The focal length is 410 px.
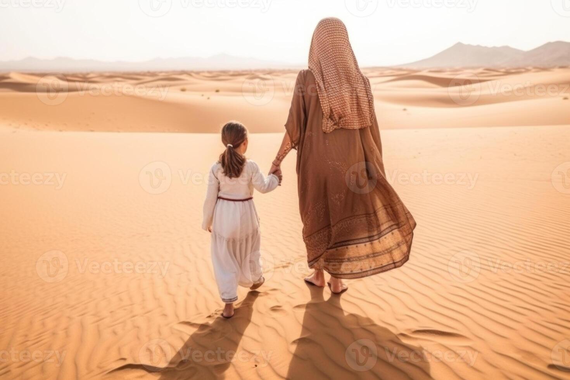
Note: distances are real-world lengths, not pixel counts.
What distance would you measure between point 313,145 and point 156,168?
9504 mm

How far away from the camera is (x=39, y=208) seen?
8539 mm

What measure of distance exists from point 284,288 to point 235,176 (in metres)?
1.54

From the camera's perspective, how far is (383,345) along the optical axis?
3.29 meters

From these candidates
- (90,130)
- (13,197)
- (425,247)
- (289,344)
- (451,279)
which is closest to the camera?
(289,344)

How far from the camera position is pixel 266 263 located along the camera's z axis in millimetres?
5340

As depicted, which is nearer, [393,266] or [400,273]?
[393,266]

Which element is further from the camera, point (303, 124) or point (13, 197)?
point (13, 197)

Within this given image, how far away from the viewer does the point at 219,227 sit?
369 cm

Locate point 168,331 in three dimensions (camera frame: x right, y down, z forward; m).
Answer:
(-1.08, 1.31, 3.77)

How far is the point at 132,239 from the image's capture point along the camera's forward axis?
265 inches

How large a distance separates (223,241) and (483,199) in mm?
5980

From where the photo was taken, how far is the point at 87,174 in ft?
37.2

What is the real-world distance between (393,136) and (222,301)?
46.4 ft

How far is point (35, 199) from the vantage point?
359 inches

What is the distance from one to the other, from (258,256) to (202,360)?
42.3 inches

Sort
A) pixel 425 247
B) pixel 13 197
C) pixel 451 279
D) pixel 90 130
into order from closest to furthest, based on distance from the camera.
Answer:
pixel 451 279 → pixel 425 247 → pixel 13 197 → pixel 90 130

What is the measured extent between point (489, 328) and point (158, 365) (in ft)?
9.10

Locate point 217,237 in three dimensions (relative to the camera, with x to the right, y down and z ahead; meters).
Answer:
(-0.61, 0.43, 3.71)

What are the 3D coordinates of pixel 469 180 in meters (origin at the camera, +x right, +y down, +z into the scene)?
(4.22, -0.23, 9.35)

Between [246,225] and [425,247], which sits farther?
[425,247]

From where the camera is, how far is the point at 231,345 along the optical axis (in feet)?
11.3

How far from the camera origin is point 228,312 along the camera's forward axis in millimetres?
3844
